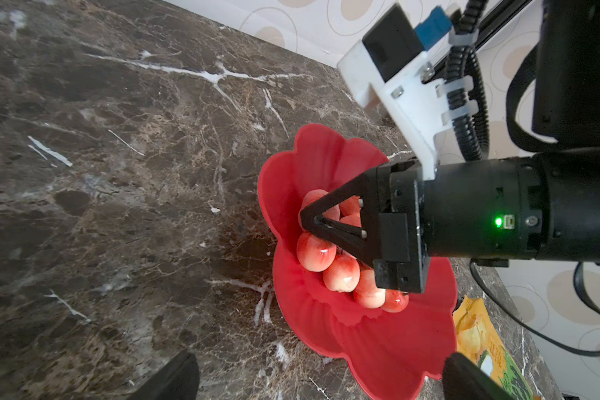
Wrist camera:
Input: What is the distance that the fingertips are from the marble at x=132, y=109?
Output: 23.4 cm.
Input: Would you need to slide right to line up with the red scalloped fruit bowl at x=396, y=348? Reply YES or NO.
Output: YES.
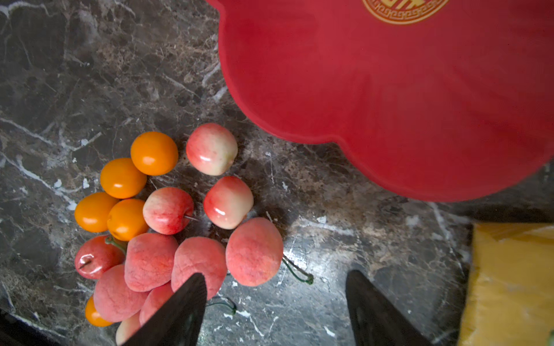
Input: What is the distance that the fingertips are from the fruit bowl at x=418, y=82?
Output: 14.3 cm.
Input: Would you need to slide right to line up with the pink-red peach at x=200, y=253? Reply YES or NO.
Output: NO.
